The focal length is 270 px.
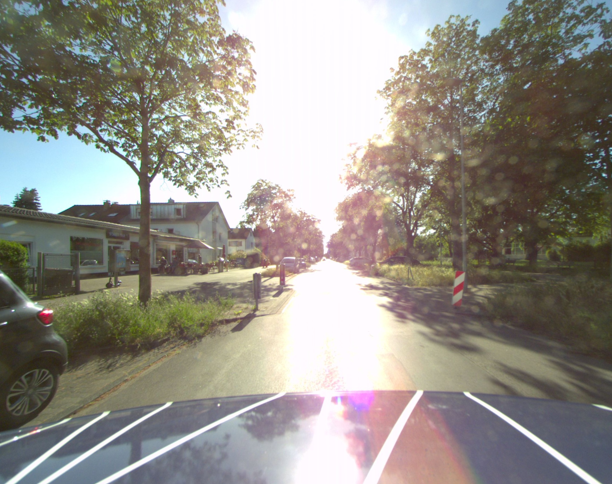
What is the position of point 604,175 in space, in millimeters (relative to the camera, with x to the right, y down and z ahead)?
(8153, -1802, 6660)

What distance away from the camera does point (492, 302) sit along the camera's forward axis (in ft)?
22.9

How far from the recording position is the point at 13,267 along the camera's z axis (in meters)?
9.34

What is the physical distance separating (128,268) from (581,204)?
2981cm

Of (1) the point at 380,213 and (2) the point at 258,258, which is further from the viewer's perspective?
(2) the point at 258,258

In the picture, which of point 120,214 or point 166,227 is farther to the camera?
point 120,214

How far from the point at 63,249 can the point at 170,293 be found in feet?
28.6

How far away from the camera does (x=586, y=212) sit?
19319 millimetres

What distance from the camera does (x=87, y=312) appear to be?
5.73m

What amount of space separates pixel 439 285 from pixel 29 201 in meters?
71.8

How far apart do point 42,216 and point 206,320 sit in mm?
16246

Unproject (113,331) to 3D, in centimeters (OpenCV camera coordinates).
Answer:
(-350, 165, 518)

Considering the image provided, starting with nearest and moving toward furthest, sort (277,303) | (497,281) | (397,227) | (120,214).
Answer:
(277,303) < (497,281) < (397,227) < (120,214)

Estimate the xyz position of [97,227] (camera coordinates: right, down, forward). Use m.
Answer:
(-12.84, -0.82, 18.02)

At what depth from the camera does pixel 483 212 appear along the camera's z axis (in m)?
19.6

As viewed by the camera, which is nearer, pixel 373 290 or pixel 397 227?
pixel 373 290

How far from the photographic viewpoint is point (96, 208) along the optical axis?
43630 mm

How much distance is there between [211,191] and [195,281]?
966 centimetres

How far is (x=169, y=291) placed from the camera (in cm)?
1301

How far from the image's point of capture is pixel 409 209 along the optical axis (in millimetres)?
22075

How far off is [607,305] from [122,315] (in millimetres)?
9902

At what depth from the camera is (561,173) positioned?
5.79 metres

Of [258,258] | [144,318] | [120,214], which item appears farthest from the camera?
[120,214]
